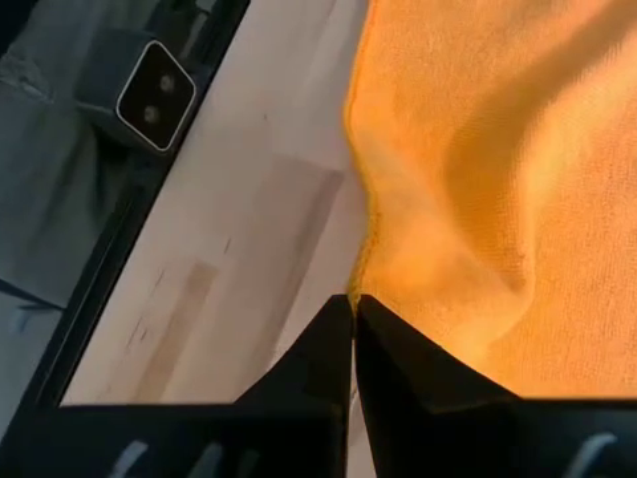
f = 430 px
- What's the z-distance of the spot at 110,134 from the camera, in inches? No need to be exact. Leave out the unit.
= 8
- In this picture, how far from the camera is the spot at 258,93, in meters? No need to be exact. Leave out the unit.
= 0.24
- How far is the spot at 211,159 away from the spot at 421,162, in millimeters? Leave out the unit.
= 111
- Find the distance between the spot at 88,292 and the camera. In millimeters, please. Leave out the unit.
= 228
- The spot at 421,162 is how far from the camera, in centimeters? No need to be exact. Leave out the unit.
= 21
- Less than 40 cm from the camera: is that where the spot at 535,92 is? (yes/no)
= yes
